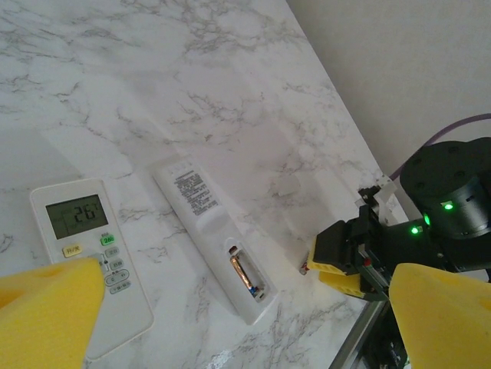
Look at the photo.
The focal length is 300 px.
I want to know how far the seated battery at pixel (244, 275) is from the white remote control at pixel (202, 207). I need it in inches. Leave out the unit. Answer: 3.1
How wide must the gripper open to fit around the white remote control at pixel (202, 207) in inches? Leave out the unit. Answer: 1.9
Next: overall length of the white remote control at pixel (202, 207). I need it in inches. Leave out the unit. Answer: 7.1
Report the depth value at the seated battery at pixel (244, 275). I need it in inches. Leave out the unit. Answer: 11.8
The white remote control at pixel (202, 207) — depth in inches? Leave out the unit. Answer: 11.9
